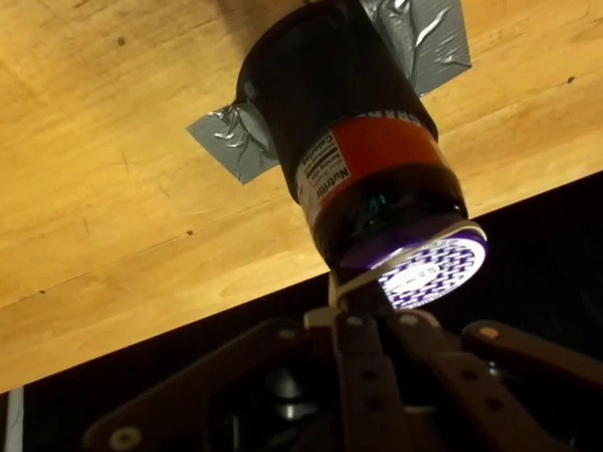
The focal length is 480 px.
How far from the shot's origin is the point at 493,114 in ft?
1.173

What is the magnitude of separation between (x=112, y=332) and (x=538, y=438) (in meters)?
0.469

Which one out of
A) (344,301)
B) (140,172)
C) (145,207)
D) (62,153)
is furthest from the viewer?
(145,207)

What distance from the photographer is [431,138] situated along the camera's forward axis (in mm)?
227

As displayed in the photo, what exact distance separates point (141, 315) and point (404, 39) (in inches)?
13.79

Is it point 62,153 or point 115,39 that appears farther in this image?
point 62,153

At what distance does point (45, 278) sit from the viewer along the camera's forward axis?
1.209 feet

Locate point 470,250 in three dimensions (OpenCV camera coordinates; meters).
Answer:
(0.070, 0.010, 0.206)

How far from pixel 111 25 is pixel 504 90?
10.00 inches

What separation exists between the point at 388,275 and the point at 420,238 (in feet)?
0.063

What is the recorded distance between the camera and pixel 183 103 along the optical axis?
0.872ft

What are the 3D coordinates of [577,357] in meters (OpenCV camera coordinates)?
(0.063, 0.030, 0.116)

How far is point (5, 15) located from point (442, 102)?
0.838ft

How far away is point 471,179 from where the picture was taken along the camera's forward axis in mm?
427

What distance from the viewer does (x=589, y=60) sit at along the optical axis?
1.107 feet

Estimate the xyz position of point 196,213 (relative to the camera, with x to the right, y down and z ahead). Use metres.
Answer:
(-0.079, -0.010, 0.355)

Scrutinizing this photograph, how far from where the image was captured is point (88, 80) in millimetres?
235

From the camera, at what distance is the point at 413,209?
0.195 metres

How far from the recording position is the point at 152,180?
311mm

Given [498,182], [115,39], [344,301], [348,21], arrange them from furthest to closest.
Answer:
[498,182]
[348,21]
[115,39]
[344,301]

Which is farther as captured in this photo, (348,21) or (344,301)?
(348,21)

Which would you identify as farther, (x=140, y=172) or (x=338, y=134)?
(x=140, y=172)

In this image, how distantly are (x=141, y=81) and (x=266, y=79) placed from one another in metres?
0.065
